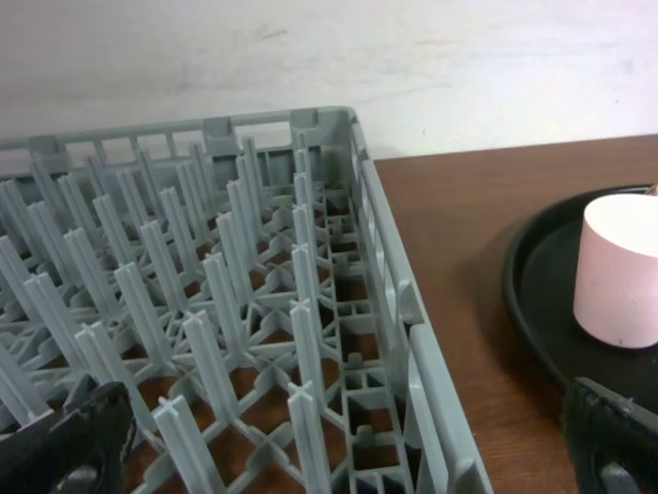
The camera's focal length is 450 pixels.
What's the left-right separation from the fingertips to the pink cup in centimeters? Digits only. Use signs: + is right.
+20.4
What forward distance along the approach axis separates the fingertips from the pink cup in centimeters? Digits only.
19.9
